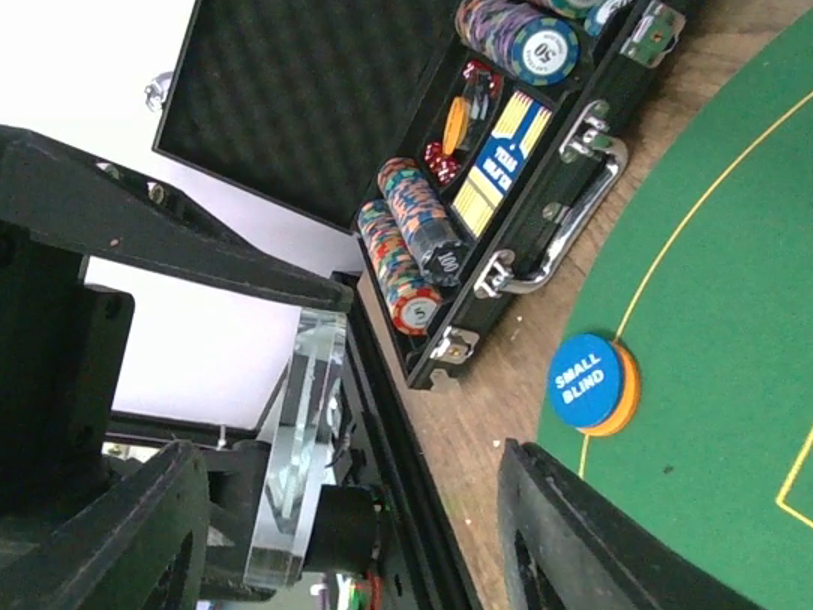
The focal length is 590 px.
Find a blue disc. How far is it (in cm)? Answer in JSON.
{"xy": [585, 376], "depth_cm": 30.0}
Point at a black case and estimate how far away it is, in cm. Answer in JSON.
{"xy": [323, 59], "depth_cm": 50.4}
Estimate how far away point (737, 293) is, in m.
0.246
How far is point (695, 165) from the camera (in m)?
0.280
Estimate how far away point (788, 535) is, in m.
0.209
